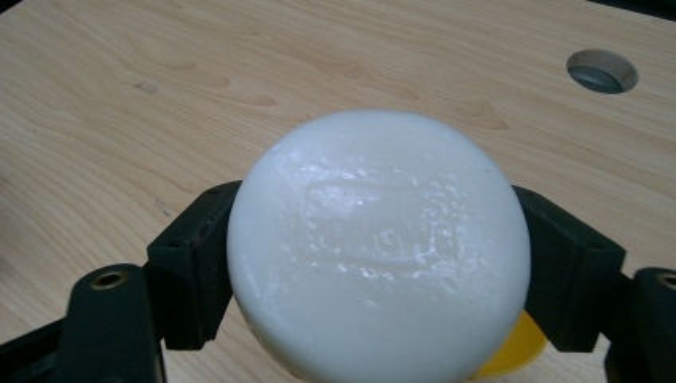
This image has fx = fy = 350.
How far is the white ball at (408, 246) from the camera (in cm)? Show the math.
Real span: about 6.3 cm
Edges: (228, 246), (528, 246)
Apparent span = 528 - 228 = 300 px
Depth = focal length * real span / apparent span = 350 * 6.3 / 300 = 7.3 cm
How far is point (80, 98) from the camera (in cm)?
29.4
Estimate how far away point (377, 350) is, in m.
0.063
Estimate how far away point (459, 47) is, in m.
0.293
